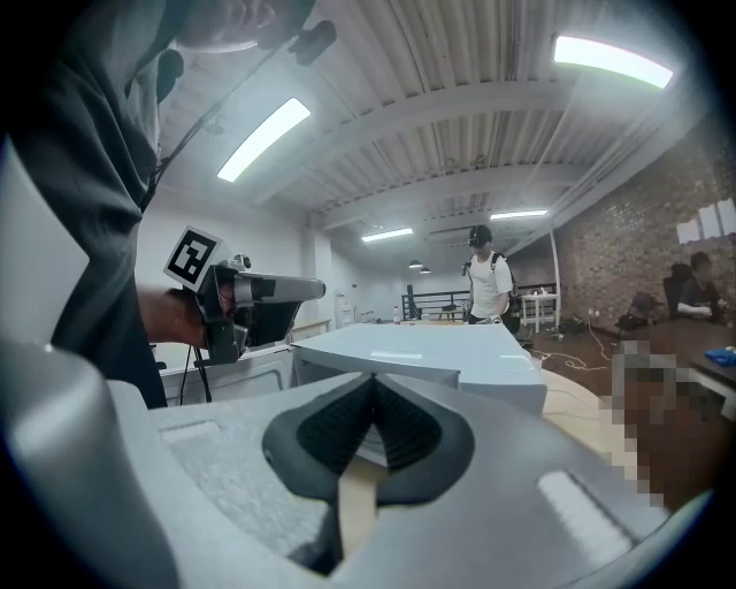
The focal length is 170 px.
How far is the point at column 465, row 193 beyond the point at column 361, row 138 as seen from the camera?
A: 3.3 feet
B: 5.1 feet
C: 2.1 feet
A

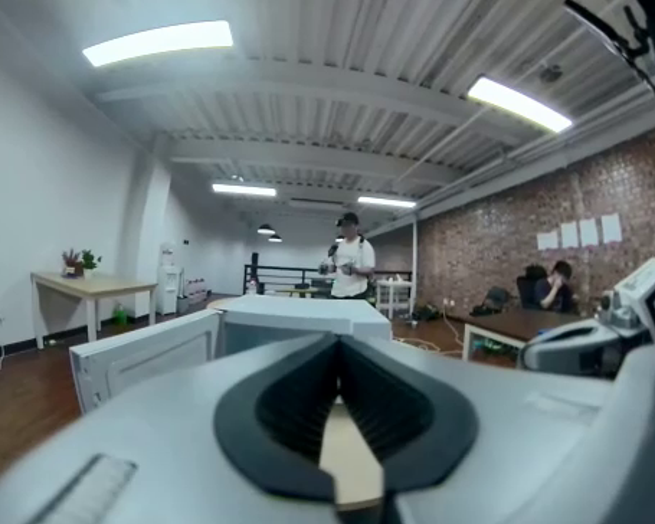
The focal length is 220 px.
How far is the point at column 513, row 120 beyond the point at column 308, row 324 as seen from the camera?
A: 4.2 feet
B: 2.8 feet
A

